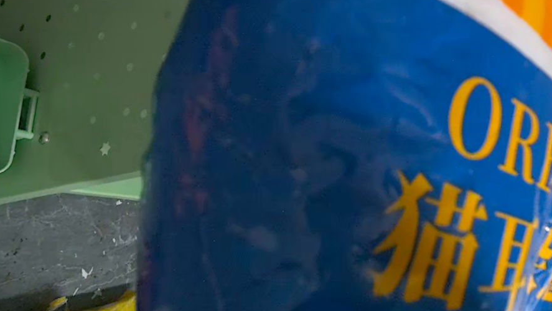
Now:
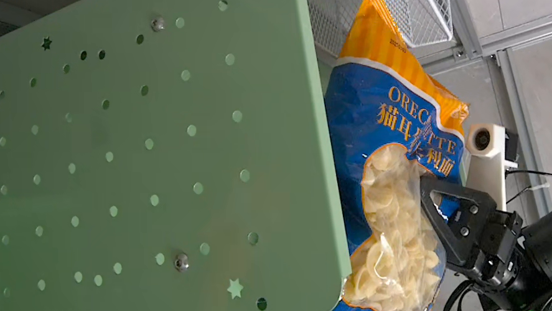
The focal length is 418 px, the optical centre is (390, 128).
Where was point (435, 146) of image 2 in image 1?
moved
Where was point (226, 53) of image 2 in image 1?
out of view
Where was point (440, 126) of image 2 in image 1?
moved
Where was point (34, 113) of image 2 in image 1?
out of view
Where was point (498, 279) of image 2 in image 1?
moved
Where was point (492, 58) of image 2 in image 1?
hidden
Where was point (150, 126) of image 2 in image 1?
out of view
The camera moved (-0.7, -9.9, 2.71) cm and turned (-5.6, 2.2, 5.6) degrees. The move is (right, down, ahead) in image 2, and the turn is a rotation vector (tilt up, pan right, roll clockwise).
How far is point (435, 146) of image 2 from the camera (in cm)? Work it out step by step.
Match in image 1: it moved, so can't triangulate
Estimated depth ~ 36.5 cm
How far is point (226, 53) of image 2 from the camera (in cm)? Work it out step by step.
Match in image 1: out of view, so can't triangulate
Estimated depth ~ 22.6 cm
